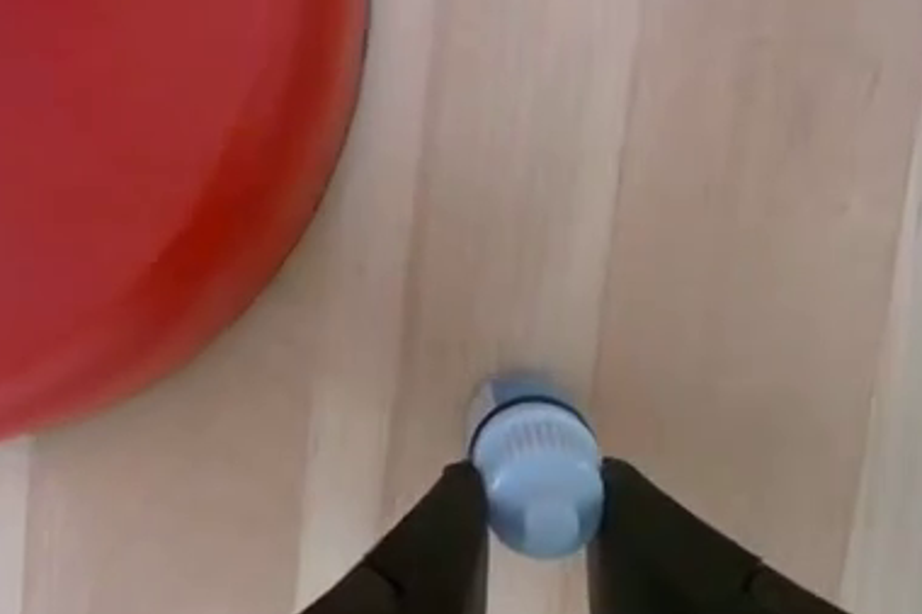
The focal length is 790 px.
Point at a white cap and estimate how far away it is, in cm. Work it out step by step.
Position in the image: (535, 442)
Edge pixels: (476, 467), (598, 467)
Size in pixels = 598 − 476 = 122 px
True size ≈ 1.6 cm
Distance from the camera = focal length × true size / size in pixels = 790 × 1.6 / 122 = 10.4 cm
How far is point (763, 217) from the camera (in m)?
0.13
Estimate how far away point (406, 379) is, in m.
0.13
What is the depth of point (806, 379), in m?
0.13
